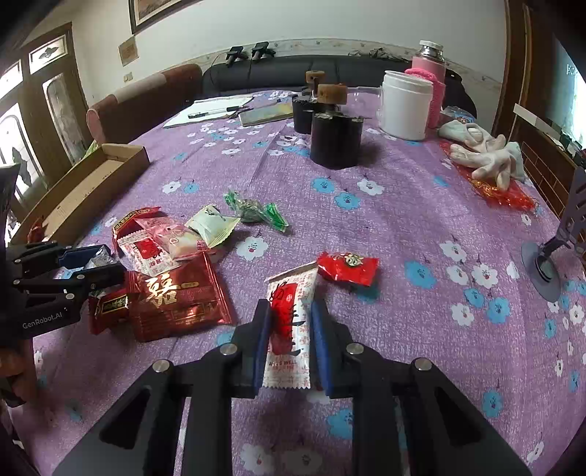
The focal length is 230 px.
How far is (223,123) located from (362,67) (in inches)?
44.24

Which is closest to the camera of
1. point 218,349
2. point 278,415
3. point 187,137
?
point 218,349

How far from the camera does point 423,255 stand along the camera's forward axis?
0.16 meters

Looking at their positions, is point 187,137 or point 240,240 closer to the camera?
point 240,240

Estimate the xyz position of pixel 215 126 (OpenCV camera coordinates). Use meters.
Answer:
(-0.152, -0.239, 0.382)

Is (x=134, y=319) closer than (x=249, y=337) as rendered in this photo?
No

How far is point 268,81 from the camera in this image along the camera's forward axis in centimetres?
111.8

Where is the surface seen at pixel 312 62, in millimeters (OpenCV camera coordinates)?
(124, -1113, 1020)

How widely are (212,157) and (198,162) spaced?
21mm

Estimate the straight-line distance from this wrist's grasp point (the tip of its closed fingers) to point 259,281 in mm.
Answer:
36

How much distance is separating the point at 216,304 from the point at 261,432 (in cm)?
8.4

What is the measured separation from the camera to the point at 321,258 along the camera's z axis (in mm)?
150

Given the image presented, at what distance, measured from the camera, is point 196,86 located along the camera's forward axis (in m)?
1.30

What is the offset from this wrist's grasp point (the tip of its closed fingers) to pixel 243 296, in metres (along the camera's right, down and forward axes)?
(-0.034, -0.003, 0.018)

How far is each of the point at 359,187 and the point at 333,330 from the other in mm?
165

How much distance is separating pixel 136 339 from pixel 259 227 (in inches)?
5.30

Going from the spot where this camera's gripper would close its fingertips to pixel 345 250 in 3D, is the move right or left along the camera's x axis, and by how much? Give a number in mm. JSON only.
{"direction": "right", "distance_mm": 40}

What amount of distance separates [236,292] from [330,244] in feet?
0.26

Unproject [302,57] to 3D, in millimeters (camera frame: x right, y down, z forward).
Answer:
(68, -1203, 1054)

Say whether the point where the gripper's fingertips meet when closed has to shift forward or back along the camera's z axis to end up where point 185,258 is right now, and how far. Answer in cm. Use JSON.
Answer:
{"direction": "forward", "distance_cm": 2.0}

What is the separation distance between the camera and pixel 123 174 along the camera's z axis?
9.83 inches

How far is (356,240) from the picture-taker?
0.566ft

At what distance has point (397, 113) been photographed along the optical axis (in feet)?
0.89

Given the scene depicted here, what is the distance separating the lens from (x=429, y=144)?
0.28m

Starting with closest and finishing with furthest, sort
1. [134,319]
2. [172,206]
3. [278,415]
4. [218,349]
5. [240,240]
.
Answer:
[218,349] < [278,415] < [134,319] < [240,240] < [172,206]

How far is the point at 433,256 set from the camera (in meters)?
0.16

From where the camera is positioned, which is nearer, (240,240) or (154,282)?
(154,282)
